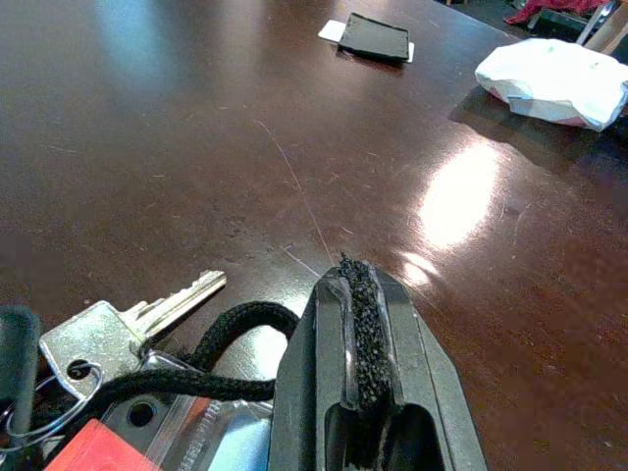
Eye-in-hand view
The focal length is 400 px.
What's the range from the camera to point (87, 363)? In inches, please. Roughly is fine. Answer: 5 inches.
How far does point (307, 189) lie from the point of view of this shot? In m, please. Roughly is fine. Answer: 0.21 metres.
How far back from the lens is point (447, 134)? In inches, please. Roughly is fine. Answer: 11 inches.
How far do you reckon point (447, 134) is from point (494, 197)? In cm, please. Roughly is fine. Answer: 7 centimetres.
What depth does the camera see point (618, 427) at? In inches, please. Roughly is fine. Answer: 6 inches.
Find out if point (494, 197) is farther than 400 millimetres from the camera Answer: No.
